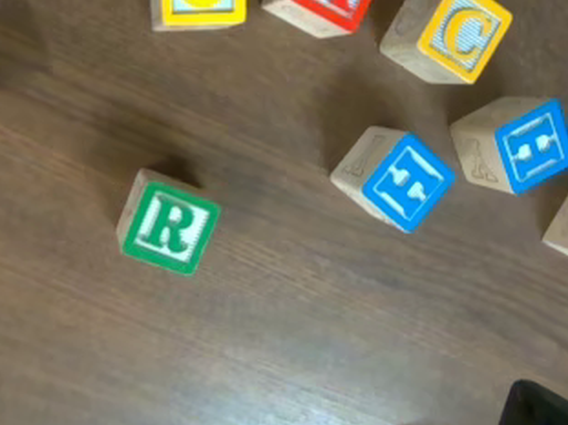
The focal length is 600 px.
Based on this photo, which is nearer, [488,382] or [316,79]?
[316,79]

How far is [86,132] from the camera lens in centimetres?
23.1

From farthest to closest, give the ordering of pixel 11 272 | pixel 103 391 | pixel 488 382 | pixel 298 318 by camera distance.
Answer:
pixel 488 382
pixel 298 318
pixel 103 391
pixel 11 272

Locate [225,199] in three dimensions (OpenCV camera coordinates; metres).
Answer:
(-0.026, -0.006, 0.257)

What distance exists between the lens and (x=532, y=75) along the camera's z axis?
0.958ft

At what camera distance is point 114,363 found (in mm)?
257

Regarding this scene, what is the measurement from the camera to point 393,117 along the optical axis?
274 millimetres

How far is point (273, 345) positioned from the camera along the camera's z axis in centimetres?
28.1

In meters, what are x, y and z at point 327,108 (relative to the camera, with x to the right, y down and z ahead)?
(0.018, -0.045, 0.263)

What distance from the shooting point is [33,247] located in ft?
0.768

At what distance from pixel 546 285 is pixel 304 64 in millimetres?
169

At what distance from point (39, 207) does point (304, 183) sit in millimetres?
114

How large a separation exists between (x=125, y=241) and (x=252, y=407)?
0.380ft

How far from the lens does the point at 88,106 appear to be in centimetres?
23.0

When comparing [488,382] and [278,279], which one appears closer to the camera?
[278,279]

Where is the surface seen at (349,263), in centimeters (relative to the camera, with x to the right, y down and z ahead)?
(2.9, 2.4, 28.4)

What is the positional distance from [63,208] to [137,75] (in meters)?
0.063

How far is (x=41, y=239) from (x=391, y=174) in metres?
0.145

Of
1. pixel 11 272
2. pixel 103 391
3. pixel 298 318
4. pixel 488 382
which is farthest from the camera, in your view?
pixel 488 382

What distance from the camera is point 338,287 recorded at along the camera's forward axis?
285mm

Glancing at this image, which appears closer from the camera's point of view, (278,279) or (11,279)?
(11,279)

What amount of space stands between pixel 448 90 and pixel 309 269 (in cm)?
10.0

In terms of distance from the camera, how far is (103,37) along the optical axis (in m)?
0.226
